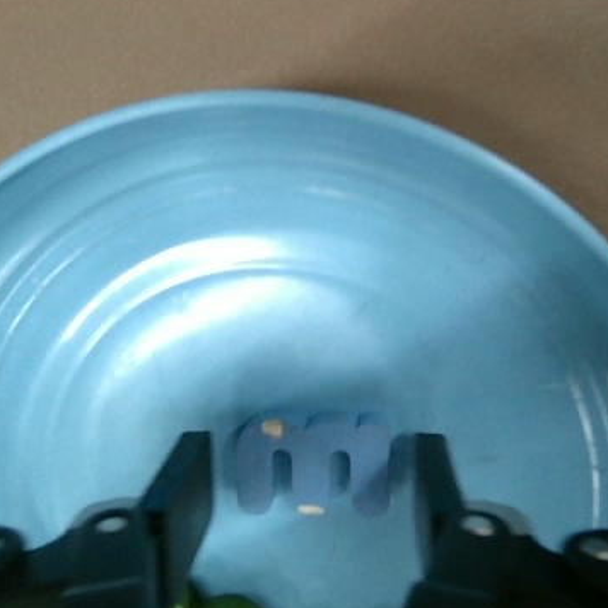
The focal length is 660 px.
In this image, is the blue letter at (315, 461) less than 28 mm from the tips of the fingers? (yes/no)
Yes.
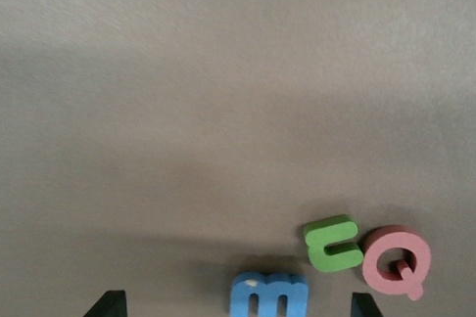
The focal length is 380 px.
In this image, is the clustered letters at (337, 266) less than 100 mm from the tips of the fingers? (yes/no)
Yes.
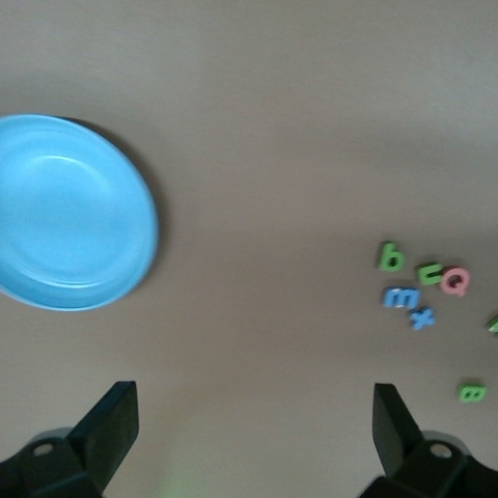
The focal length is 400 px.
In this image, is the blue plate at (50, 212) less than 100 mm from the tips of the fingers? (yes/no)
No.
